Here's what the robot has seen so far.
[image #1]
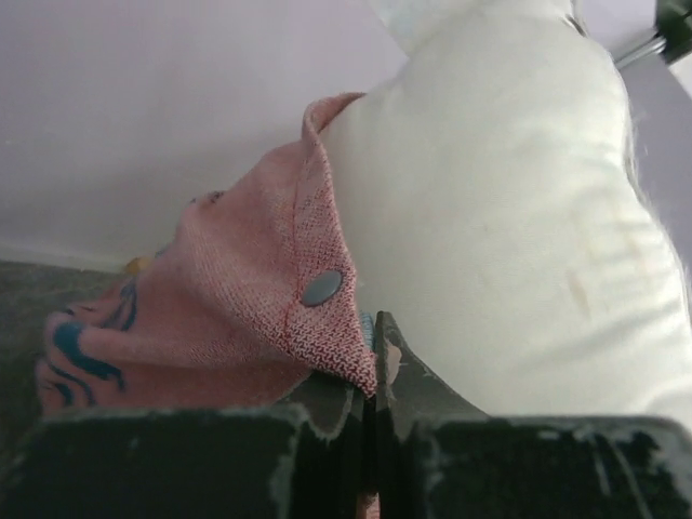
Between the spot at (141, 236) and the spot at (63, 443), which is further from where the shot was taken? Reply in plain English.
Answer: The spot at (141, 236), by depth.
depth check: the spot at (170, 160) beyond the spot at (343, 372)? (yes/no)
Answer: Yes.
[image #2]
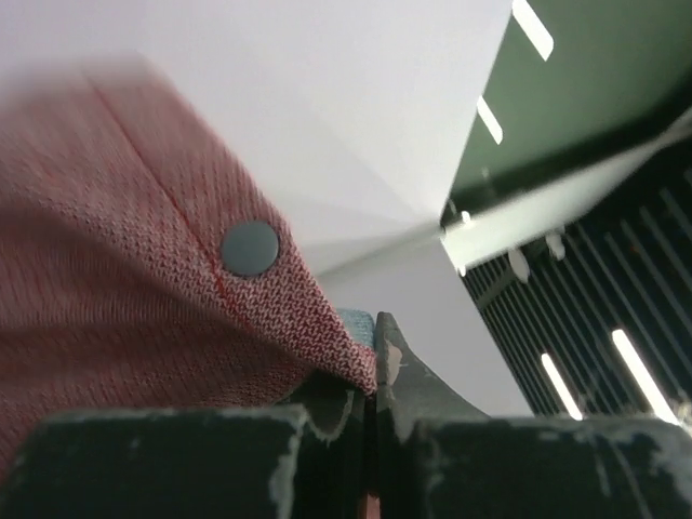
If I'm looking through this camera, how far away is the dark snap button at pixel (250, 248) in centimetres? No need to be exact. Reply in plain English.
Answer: Roughly 10 cm.
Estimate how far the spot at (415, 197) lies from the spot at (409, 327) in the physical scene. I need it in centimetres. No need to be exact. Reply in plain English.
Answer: About 27 cm, straight-line.
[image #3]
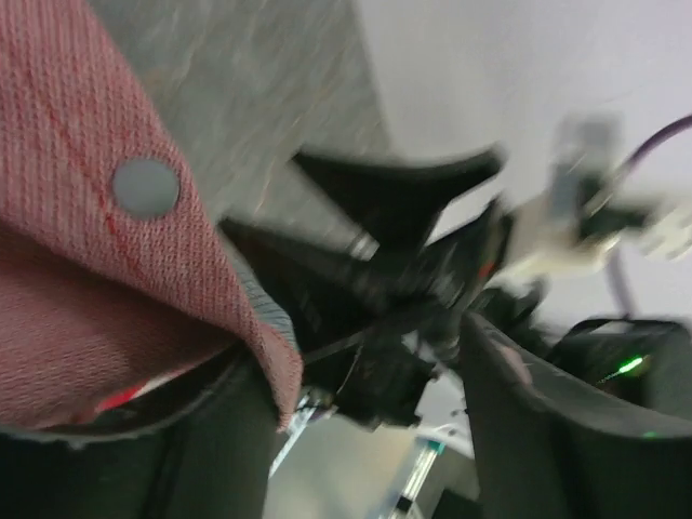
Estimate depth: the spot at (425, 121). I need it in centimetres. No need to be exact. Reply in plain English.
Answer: 60 cm from the camera.
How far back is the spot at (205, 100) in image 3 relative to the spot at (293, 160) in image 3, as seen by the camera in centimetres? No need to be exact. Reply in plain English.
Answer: 8 cm, approximately.
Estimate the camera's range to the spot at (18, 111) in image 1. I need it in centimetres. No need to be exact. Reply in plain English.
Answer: I'd say 52 cm.
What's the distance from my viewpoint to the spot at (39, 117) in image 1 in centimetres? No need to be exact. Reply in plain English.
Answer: Close to 53 cm.
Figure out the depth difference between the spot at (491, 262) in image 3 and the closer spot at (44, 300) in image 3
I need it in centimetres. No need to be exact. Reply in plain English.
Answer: Estimated 9 cm.
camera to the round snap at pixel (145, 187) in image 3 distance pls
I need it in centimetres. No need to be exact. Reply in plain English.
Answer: About 10 cm.
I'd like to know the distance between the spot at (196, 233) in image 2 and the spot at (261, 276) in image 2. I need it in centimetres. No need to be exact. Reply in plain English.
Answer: About 2 cm apart.
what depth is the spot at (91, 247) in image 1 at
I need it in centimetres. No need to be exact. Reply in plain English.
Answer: Looks like 77 cm.
